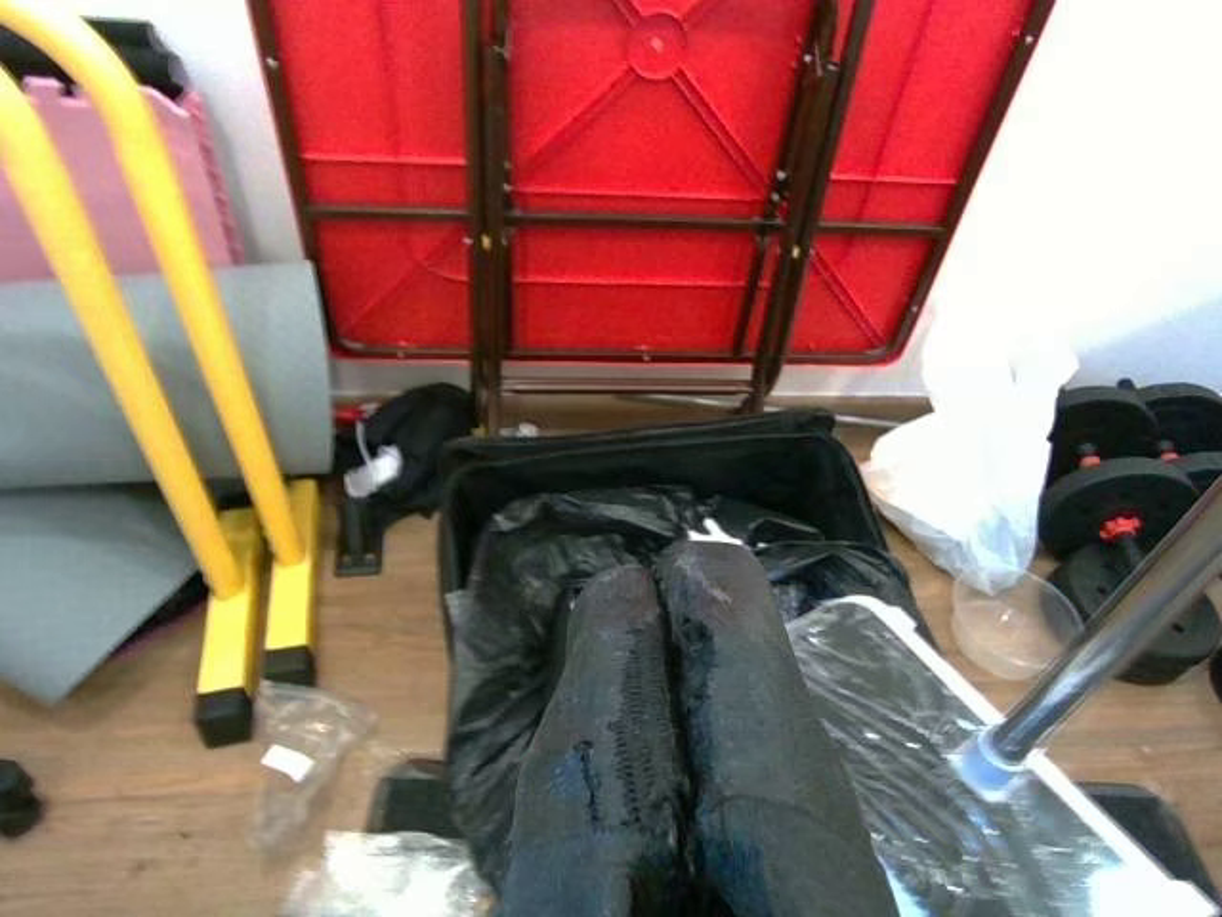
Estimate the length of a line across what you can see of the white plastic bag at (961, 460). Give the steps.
Actual size ≈ 34.6 cm
Opposite edges: (936, 562), (994, 330)
Size in pixels = √((994 - 936)² + (562 - 330)²) = 239 px
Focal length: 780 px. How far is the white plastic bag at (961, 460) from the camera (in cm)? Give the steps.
Distance = focal length · actual size / size in pixels = 780 · 34.6 / 239 = 112.9 cm
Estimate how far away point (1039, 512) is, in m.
1.113
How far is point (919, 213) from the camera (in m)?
1.006
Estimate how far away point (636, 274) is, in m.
1.022
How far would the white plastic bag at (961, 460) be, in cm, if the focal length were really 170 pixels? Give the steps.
Distance = focal length · actual size / size in pixels = 170 · 34.6 / 239 = 24.6 cm
